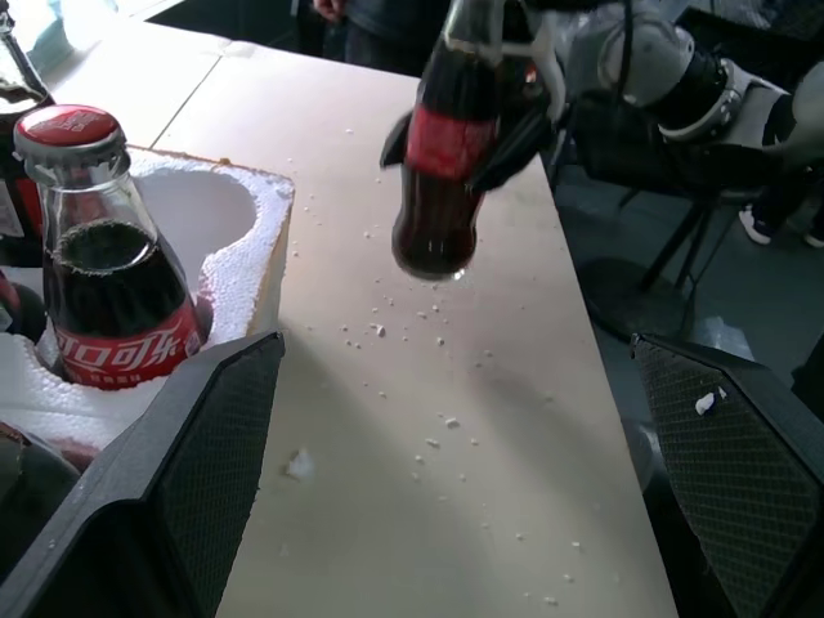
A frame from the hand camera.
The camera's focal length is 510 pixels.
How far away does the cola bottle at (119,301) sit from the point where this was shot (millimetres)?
176
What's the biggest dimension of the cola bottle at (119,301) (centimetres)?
9.8
